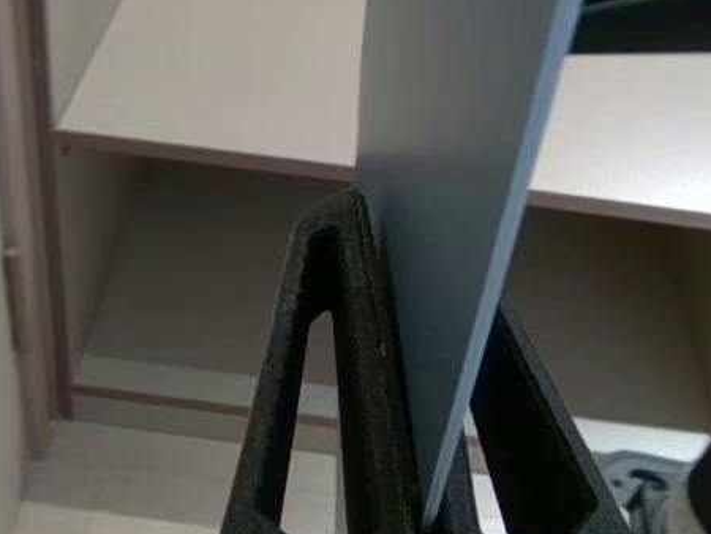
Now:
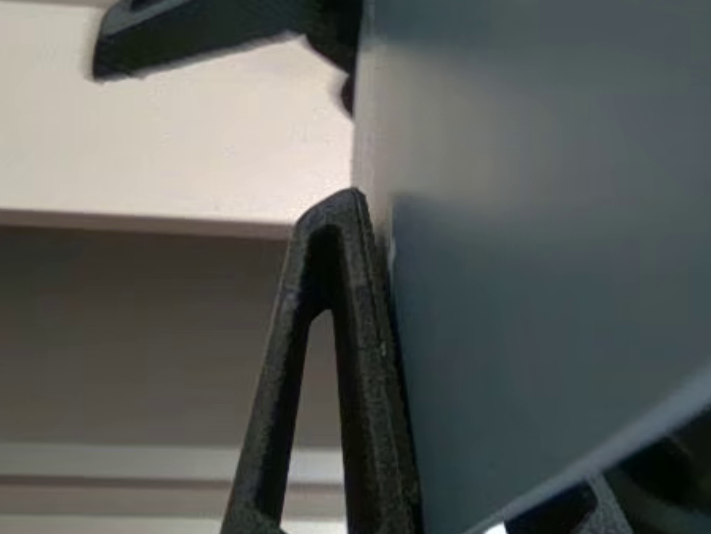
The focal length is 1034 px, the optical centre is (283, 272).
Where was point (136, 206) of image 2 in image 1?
[286, 147]
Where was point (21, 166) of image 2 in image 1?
[178, 100]
